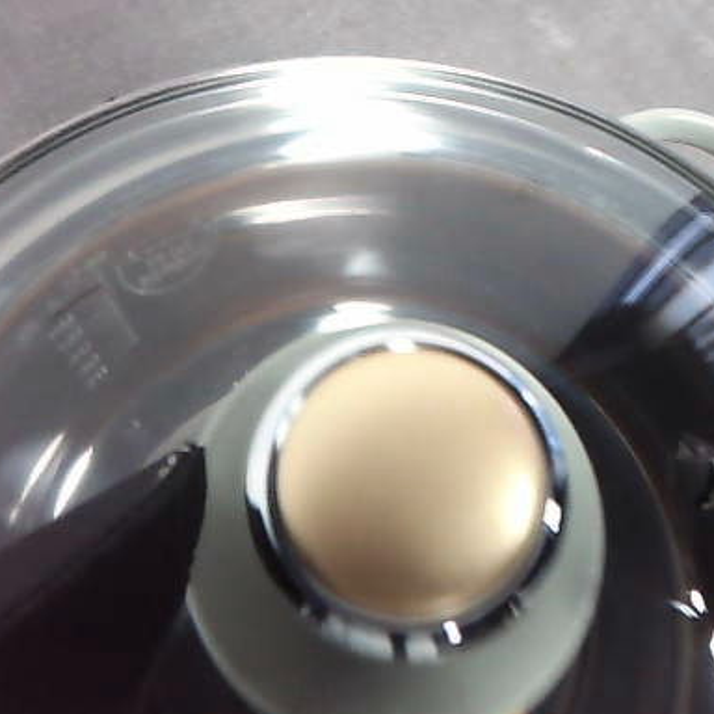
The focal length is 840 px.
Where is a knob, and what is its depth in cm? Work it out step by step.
Location: (398, 528)
Endpoints: (326, 378), (501, 590)
Apparent size = √((501 - 326)² + (590 - 378)²) = 275 px
Real size ≈ 3.9 cm
Depth = focal length · real size / apparent size = 840 · 3.9 / 275 = 11.9 cm
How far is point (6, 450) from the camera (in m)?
0.195
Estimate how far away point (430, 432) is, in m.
0.123
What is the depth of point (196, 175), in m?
0.214
